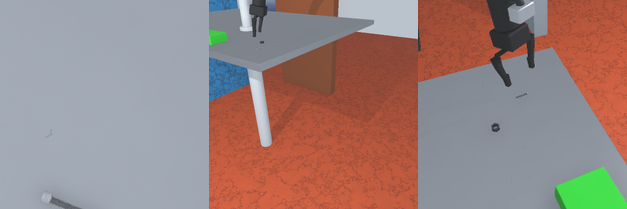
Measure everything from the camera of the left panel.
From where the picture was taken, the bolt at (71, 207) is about 7.7 inches away.
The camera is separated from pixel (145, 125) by 8.2 inches.
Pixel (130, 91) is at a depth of 8.3 inches.
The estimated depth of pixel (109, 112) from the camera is 8.2 inches.
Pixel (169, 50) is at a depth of 8.5 inches.
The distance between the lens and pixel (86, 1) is 8.5 inches.
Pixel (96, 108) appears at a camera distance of 8.2 inches.
